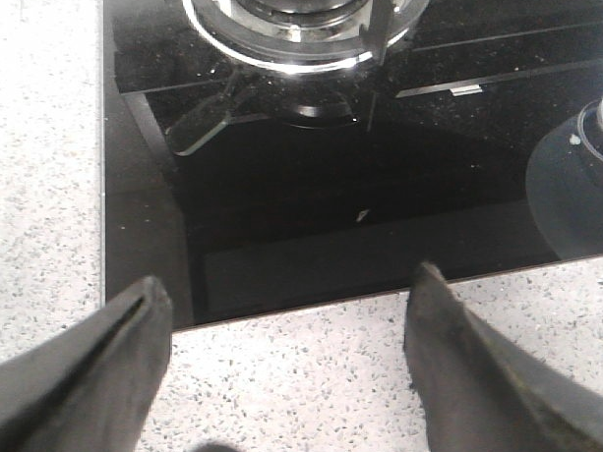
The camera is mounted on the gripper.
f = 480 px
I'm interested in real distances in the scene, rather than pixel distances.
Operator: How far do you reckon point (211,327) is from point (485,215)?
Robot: ~6.5 in
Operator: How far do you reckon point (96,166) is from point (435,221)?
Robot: ~8.1 in
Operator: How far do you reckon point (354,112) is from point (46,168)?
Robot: ~7.6 in
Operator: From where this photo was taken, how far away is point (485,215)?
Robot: About 11.0 in from the camera.
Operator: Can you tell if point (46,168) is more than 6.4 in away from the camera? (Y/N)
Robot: Y
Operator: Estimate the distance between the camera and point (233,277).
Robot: 10.4 in from the camera.
